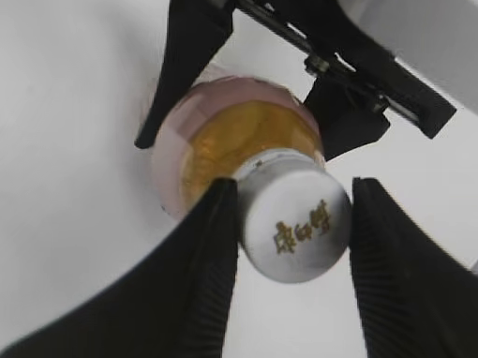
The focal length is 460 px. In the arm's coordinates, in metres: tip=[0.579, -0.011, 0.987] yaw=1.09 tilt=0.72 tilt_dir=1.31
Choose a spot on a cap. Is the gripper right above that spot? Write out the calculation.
Cap: pixel (295, 227)
Where the gripper would land: (296, 217)
Gap right in the image ~ -0.003 m
Gap up in the image ~ -0.001 m
Image right, in the arm's axes = (cos(yaw), sin(yaw)) = (cos(1.09), sin(1.09)) = (0.462, 0.887)
Image up, in the arm's axes = (-sin(yaw), cos(yaw)) = (-0.887, 0.462)
Move = gap right * image right + gap up * image up = -0.003 * (0.462, 0.887) + (-0.001) * (-0.887, 0.462) = (0.000, -0.003) m
Goal = tip + move = (0.579, -0.011) + (0.000, -0.003) = (0.579, -0.014) m
Length of the move = sqrt(0.000**2 + (-0.003)**2) = 0.003 m
Lined up (within 0.02 m)? 0.003 < 0.02, so yes
